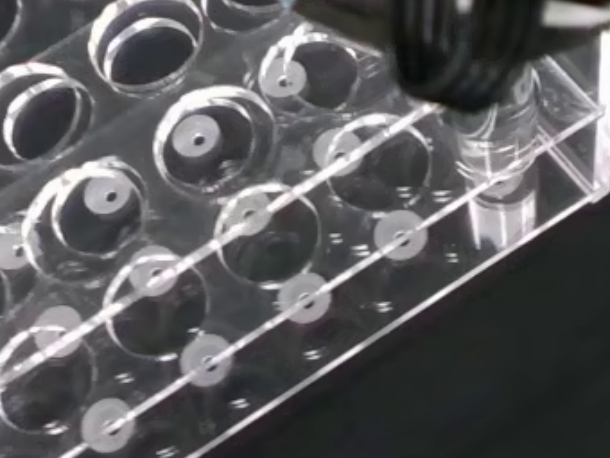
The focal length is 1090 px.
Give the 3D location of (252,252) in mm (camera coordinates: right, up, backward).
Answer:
(-11, -5, -228)

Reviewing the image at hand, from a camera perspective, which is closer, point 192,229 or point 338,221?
point 192,229

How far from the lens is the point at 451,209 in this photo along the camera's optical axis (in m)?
0.22

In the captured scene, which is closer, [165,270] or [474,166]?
[165,270]

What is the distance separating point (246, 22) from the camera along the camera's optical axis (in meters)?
0.21

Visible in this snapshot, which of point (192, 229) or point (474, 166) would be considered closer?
point (192, 229)

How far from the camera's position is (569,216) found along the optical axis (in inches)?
8.91

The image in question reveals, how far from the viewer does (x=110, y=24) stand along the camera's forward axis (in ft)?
0.65

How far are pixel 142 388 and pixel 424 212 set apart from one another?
6.8 centimetres

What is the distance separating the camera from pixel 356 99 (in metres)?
0.20

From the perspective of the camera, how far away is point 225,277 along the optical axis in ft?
0.75

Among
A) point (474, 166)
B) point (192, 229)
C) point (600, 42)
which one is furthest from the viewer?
point (474, 166)

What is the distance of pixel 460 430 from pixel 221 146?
0.07 m

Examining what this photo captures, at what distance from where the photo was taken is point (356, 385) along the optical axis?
221mm

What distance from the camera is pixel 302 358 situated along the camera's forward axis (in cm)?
22.5

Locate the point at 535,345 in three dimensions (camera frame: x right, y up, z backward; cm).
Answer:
(4.5, -2.3, -21.7)

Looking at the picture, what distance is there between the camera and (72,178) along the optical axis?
0.678ft

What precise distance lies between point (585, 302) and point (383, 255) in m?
0.04

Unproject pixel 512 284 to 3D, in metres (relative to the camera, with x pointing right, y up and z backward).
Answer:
(0.042, -0.011, -0.223)

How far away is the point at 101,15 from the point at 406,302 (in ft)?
0.28

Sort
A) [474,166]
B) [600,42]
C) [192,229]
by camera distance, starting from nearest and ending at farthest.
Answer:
[600,42]
[192,229]
[474,166]

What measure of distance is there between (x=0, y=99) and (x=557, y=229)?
0.369 feet

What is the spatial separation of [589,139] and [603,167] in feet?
0.04
